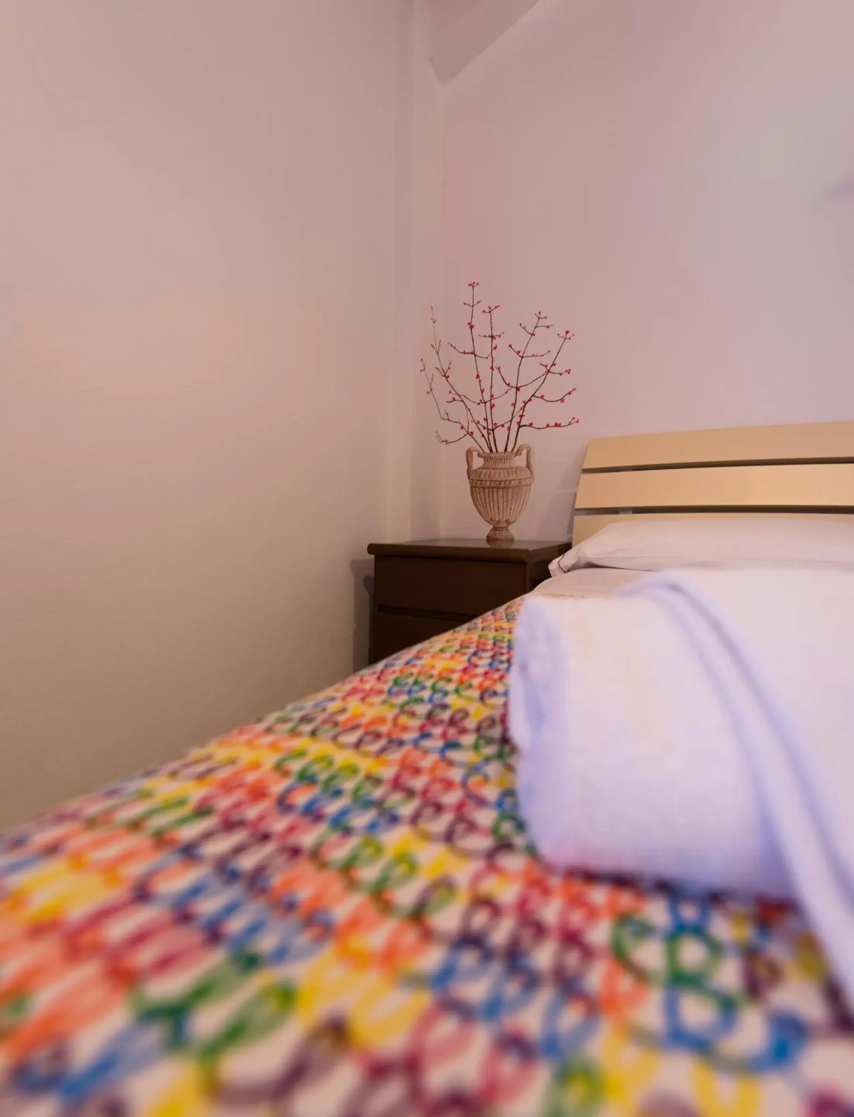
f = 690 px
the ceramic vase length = 0.24 m
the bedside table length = 0.51 m
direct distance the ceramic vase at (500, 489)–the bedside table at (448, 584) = 0.31 m
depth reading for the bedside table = 1.67 m
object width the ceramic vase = 0.15 m
